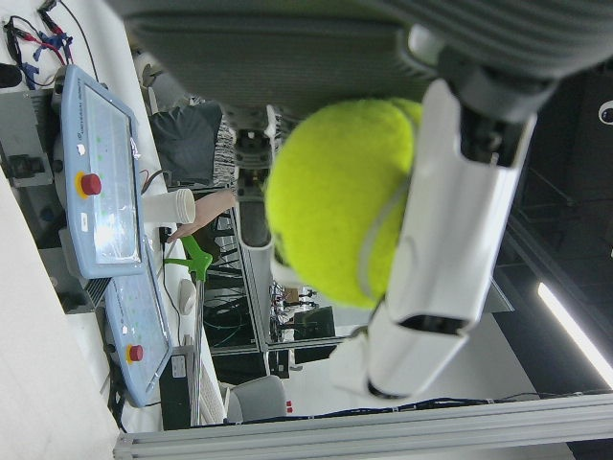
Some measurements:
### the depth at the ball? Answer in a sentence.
Relative to the camera, the ball sits at a depth of 10.0 centimetres.

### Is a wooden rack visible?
no

